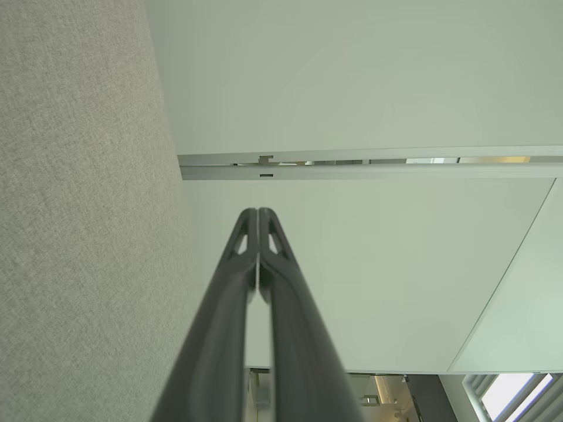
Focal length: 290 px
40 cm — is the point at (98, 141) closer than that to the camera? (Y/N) Y
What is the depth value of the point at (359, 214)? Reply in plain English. The camera sees the point at (359, 214) at a depth of 84.9 cm.
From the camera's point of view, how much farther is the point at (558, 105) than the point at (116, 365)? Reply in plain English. The additional distance from the camera to the point at (558, 105), beyond the point at (116, 365), is 44.7 cm.
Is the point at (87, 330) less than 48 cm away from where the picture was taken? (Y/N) Y
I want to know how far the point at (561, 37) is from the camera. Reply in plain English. In camera coordinates, the point at (561, 37) has a depth of 61.0 cm.
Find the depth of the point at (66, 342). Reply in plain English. From the viewpoint of this photo, the point at (66, 342) is 18.5 cm away.
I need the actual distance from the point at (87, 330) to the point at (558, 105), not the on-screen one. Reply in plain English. The 3D distance between the point at (87, 330) and the point at (558, 105) comes to 99.1 cm.
